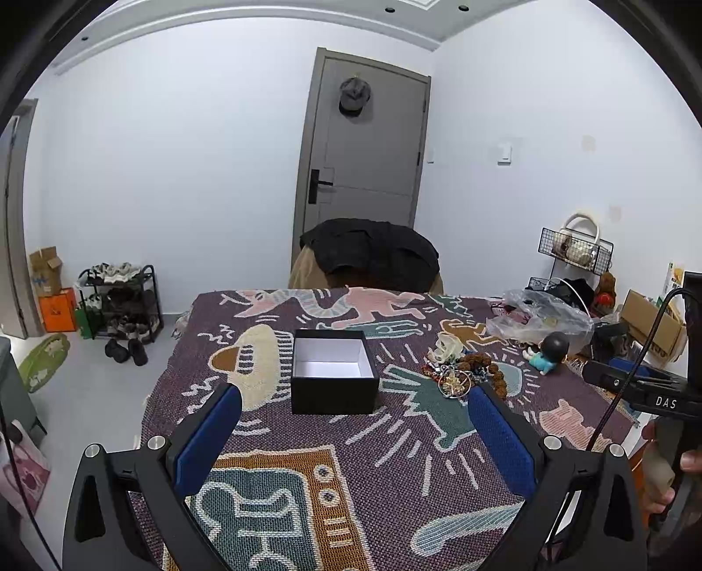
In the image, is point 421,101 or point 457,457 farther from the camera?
point 421,101

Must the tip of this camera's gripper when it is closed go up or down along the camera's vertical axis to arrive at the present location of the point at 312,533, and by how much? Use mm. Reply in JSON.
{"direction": "down", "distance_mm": 165}

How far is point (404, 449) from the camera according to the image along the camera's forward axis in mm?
278

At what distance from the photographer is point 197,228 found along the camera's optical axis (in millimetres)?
1529

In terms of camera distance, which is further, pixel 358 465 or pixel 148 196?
pixel 148 196

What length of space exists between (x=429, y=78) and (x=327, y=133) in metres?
0.979

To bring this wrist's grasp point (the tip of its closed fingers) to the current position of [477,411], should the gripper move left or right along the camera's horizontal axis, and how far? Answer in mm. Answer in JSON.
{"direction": "right", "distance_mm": 54}

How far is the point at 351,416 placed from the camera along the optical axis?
0.320m

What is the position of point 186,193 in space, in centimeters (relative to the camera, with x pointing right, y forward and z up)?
(-109.1, 140.9, 72.9)

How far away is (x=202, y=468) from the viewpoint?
68 millimetres

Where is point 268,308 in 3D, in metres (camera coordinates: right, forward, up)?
(-0.185, 0.568, -0.005)

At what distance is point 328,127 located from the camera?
1.493 meters

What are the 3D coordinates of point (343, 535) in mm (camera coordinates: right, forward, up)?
(-8, 174, -203)

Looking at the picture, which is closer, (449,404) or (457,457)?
(457,457)

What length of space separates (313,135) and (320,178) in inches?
11.94

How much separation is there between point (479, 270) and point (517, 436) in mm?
1418

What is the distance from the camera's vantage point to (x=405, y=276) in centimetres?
88.3

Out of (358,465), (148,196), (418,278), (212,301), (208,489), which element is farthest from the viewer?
(148,196)

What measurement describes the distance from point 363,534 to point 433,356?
13.02 inches

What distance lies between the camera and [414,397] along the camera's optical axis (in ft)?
1.196

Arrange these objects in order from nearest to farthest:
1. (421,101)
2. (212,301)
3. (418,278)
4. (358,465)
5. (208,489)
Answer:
(208,489)
(358,465)
(212,301)
(418,278)
(421,101)

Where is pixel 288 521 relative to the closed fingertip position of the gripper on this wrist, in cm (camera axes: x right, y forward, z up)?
(-5.8, 4.9, -15.9)

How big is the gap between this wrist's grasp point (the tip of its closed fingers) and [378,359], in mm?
322

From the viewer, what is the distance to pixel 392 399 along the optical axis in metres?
0.356

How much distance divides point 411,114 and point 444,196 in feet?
2.357

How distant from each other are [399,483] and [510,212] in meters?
1.264

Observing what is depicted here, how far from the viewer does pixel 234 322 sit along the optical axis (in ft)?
1.627
